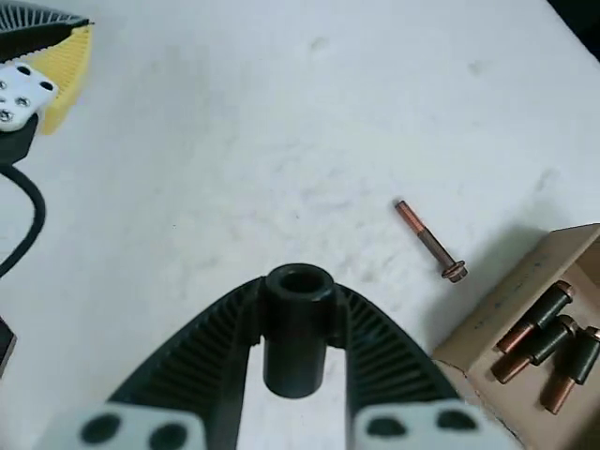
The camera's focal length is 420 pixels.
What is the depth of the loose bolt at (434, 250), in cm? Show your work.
Real span ≈ 6.4 cm
Edges: (400, 216), (462, 278)
Apparent span = √((462 − 400)² + (278 − 216)²) = 88 px
Distance from the camera = focal length × real span / apparent span = 420 × 6.4 / 88 = 30.5 cm
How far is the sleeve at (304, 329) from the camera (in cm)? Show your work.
Real span ≈ 4.2 cm
Edges: (304, 264), (304, 397)
Apparent span = 397 − 264 = 133 px
Distance from the camera = focal length × real span / apparent span = 420 × 4.2 / 133 = 13.3 cm
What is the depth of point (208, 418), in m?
0.080
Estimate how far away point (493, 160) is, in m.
0.343
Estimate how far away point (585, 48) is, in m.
0.367
